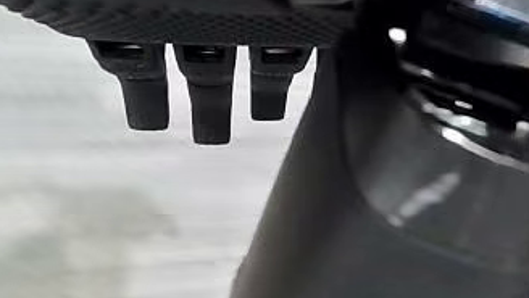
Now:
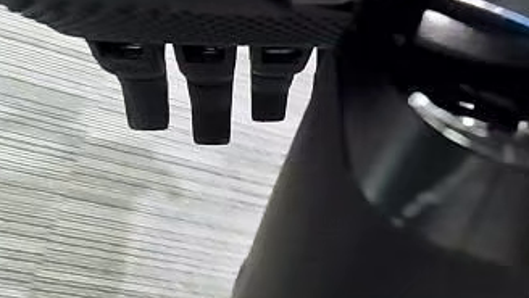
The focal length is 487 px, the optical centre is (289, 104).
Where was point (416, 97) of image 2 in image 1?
moved
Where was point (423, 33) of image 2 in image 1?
moved
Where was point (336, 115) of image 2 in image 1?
on the gripper
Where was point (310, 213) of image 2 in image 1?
on the gripper
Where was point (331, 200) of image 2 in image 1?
on the gripper
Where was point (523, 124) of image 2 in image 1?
on the gripper
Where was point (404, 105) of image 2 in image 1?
on the gripper
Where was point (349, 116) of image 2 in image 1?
on the gripper
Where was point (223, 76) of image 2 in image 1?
on the gripper
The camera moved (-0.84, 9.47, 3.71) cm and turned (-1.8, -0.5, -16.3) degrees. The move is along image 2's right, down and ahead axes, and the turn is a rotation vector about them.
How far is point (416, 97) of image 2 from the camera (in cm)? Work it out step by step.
In image 1: it moved, so can't triangulate
Depth: about 6.9 cm
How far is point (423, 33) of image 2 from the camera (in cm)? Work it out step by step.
In image 1: it moved, so can't triangulate
Depth: about 6.9 cm
